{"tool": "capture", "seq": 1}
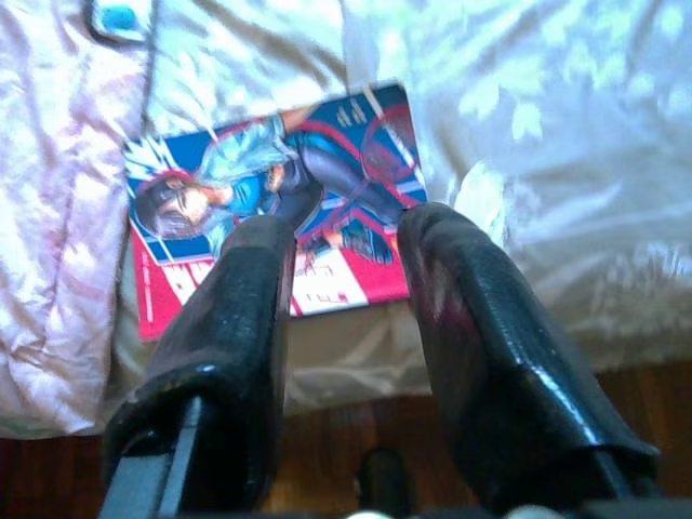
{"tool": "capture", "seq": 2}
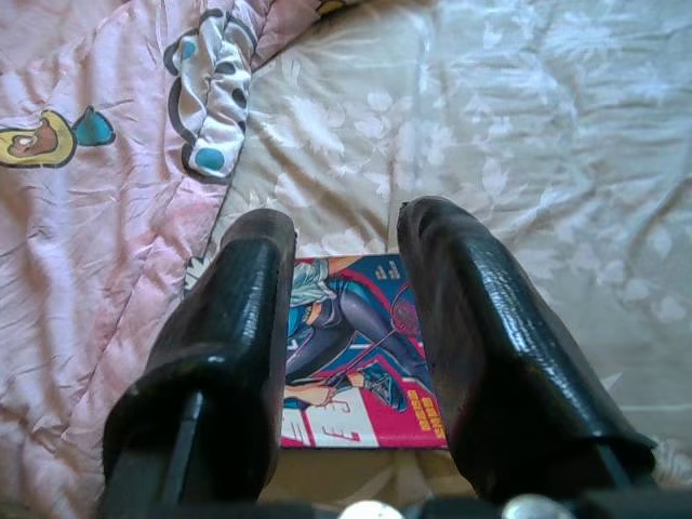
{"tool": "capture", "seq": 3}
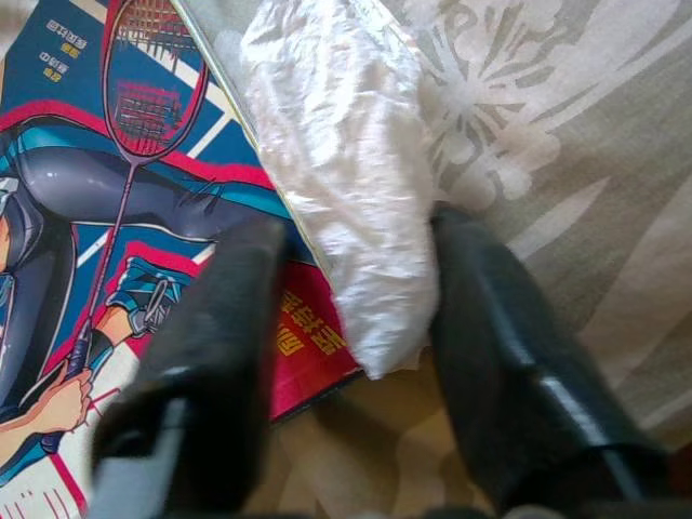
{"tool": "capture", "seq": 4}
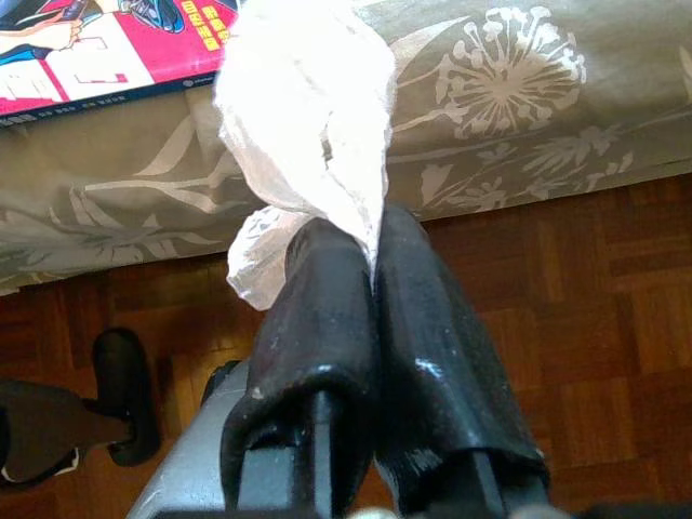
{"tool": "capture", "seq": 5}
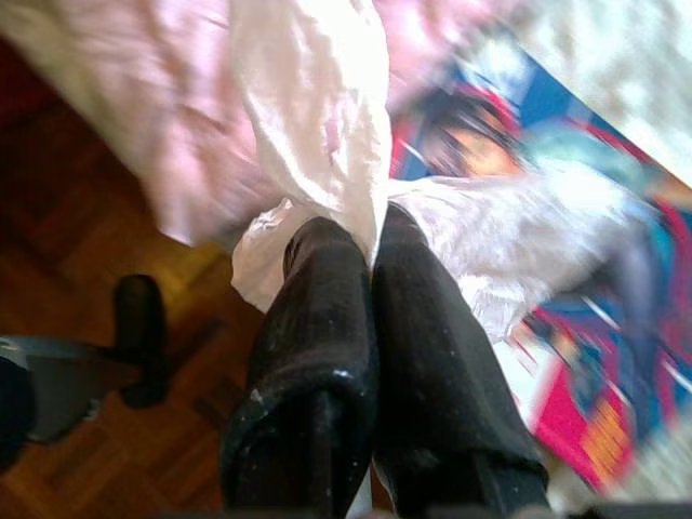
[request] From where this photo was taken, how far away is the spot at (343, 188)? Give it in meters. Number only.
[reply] 0.075
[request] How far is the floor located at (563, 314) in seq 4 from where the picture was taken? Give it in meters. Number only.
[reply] 0.683
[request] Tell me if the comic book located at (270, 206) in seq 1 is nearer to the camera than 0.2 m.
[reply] no
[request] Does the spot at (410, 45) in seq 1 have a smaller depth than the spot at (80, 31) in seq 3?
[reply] no
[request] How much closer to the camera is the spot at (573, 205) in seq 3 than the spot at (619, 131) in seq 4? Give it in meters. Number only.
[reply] 0.235
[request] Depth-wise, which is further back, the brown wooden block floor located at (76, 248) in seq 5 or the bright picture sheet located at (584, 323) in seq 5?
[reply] brown wooden block floor
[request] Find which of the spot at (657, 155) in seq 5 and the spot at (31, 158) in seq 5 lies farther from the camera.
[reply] spot at (31, 158) in seq 5
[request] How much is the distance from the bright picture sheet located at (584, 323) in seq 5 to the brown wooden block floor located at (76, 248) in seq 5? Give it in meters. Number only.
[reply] 0.927
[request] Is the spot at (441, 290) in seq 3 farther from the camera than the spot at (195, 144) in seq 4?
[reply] no
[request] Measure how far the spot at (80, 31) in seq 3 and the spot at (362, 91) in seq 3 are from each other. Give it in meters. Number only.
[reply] 0.106
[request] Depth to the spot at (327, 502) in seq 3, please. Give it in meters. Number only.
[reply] 0.101
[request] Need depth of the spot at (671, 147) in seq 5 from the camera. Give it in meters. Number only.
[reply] 0.215
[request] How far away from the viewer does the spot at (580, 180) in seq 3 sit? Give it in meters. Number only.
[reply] 0.084
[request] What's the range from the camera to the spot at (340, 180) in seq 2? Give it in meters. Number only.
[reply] 0.415
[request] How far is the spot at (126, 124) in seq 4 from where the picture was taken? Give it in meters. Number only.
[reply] 0.240
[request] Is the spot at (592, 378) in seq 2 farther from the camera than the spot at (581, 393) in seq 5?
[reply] no
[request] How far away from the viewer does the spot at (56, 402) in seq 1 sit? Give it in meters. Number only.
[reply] 0.288
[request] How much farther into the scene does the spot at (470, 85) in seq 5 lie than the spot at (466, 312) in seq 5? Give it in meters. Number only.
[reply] 0.152
